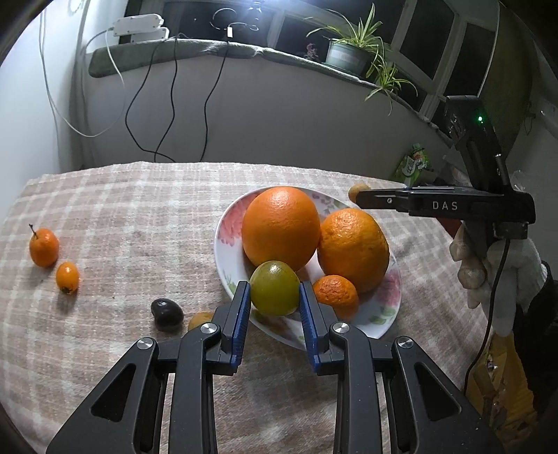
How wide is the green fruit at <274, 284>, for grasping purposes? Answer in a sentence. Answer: In reality, the green fruit at <274, 284> is 2.6 centimetres wide.
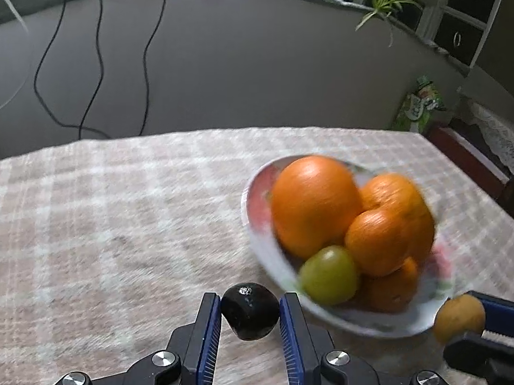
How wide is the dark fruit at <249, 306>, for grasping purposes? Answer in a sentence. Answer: In reality, the dark fruit at <249, 306> is 2.1 centimetres wide.
